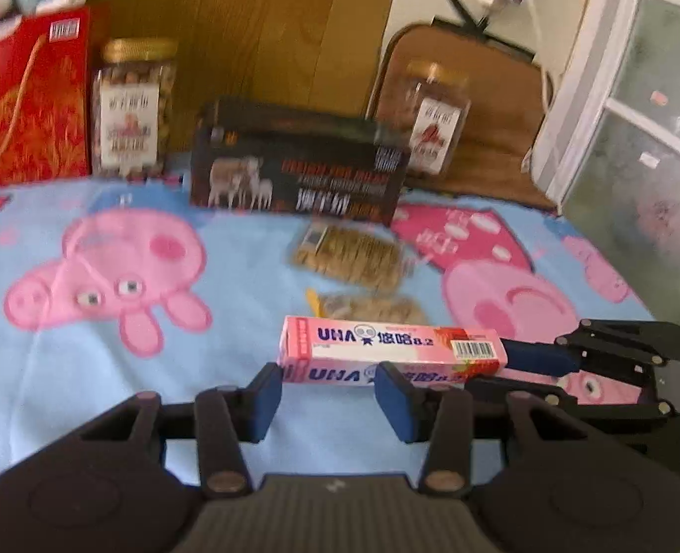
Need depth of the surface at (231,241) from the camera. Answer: 0.295 m
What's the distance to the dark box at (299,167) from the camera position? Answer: 0.322 m
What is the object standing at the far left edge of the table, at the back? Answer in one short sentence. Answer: It is a red bag or box with a gold pattern.
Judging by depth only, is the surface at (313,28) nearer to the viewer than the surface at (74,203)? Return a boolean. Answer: false
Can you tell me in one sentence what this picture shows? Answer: Robot grippers are near a pink UHA pack on a table with a blue cartoon pig tablecloth, with small snack packets, a dark box and jars behind it.
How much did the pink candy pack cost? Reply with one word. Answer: Unknown
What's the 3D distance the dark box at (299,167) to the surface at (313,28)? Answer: 0.272 m
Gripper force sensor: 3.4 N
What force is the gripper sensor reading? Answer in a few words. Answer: 3.4 N
